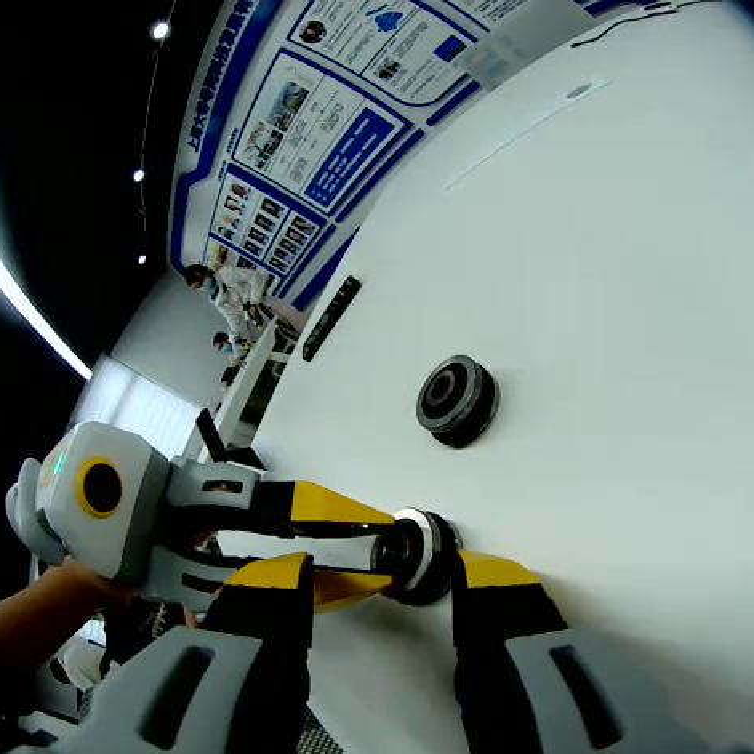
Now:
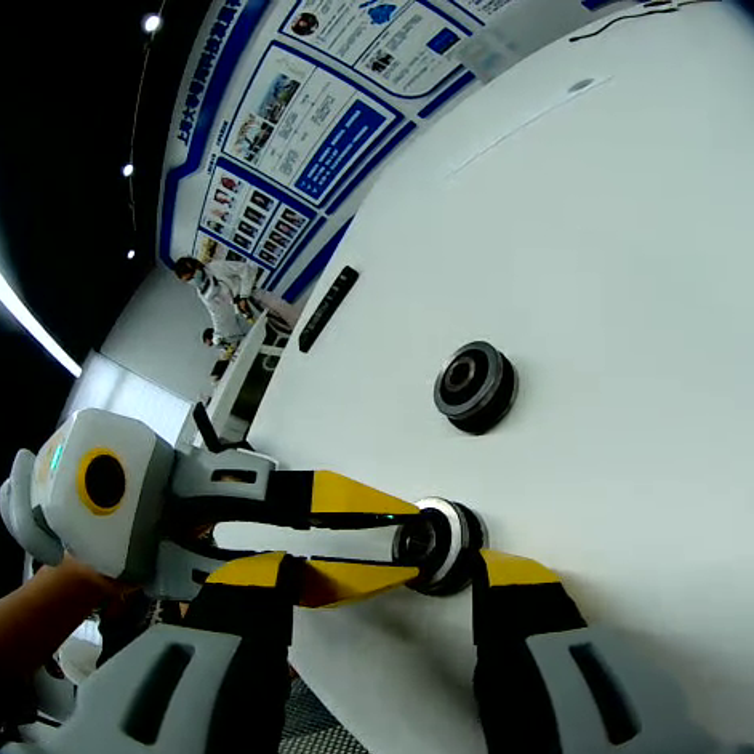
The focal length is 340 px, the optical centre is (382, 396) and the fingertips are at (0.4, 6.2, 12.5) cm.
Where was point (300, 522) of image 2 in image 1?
[283, 531]
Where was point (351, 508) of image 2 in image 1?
[327, 517]
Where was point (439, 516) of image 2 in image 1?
[413, 526]
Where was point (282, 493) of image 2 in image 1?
[265, 503]
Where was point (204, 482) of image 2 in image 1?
[195, 492]
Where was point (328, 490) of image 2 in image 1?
[307, 500]
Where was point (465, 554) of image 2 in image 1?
[437, 563]
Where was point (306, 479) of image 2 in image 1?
[287, 489]
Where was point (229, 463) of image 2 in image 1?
[219, 474]
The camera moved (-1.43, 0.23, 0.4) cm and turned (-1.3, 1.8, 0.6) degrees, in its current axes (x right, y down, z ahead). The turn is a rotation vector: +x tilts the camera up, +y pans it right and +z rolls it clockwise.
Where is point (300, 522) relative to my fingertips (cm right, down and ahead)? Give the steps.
Match in image 1: (283, 531)
Lens distortion: too large to triangulate
Depth ≈ 14.2 cm
Right of the camera ≈ -3.7 cm
Down from the camera ≈ 5.7 cm
Offset = (right, down, depth) - fingertips = (-3.7, 5.7, 14.2) - (0.4, 6.2, 12.5) = (-4.1, -0.5, 1.7) cm
If I closed now, would that point be between the fingertips? no
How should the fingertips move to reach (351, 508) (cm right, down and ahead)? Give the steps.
Match in image 1: (327, 517)
Lens distortion: small
Without the rotation = (327, 517) rotated by (1.3, -1.8, -0.6) degrees = (318, 510)
Shift in x = 318 - 351 = -33 px
Pixels from centre = 318 - 382 = -64 px
Depth = (focal length × move right - pixels from centre × move ahead) / shift = (340 × (-1.43) - (-64) × 0.4) / (-33) = (-486.2 - (-25.6)) / (-33) = -460.6 / (-33) = 14.0 cm
Right of the camera ≈ -1.3 cm
Down from the camera ≈ 4.8 cm
Offset = (right, down, depth) - fingertips = (-1.3, 4.8, 14.0) - (0.4, 6.2, 12.5) = (-1.7, -1.4, 1.5) cm
If I closed now, would that point be between the fingertips? maybe
